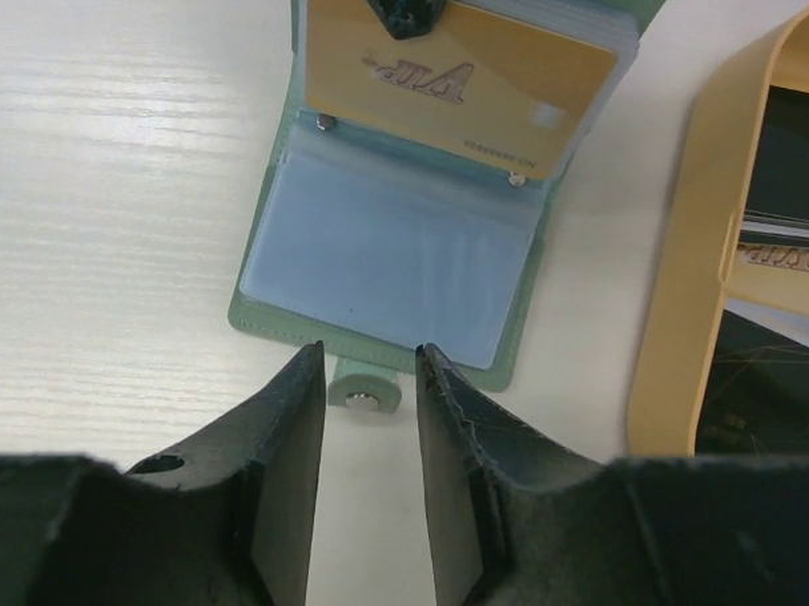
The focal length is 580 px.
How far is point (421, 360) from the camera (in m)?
0.133
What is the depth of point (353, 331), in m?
0.203
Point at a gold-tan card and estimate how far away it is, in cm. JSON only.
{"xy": [482, 88], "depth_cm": 16.3}
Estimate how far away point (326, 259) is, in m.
0.202
